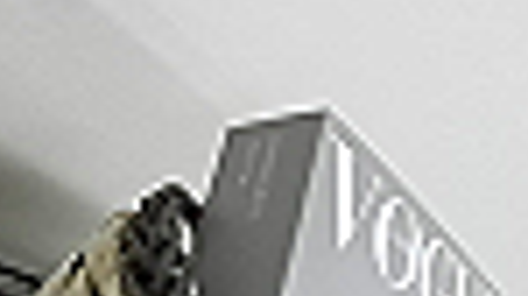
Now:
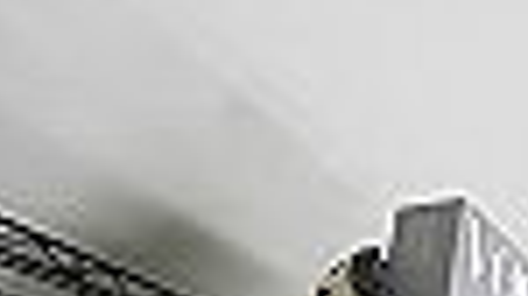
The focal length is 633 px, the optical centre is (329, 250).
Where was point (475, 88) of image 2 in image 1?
[382, 0]
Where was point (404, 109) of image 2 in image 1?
[291, 18]
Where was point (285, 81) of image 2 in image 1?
out of view
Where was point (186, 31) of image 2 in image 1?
out of view
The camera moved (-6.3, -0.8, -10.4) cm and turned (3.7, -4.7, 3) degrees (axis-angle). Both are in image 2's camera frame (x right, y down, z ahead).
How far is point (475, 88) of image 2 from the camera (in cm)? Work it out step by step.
Same point in image 1: (382, 0)
Lens distortion: small
Without the rotation = (382, 0) rotated by (-3.7, 4.7, -3) degrees = (421, 40)
Disparity in x = 421 - 475 = -54 px
Pixels from centre = 421 - 329 = 92 px
Depth = (focal length * move right - pixels from centre * move ahead) / disparity = (633 * (-6.3) - 92 * (-10.4)) / (-54) = (-3987.9 - (-956.8)) / (-54) = -3031.1 / (-54) = 56.1 cm
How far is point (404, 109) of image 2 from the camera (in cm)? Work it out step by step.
Same point in image 1: (291, 18)
Lens distortion: small
Without the rotation = (291, 18) rotated by (-3.7, 4.7, -3) degrees = (332, 65)
Disparity in x = 332 - 404 = -72 px
Pixels from centre = 332 - 329 = 3 px
Depth = (focal length * move right - pixels from centre * move ahead) / disparity = (633 * (-6.3) - 3 * (-10.4)) / (-72) = (-3987.9 - (-31.2)) / (-72) = -3956.7 / (-72) = 55.0 cm
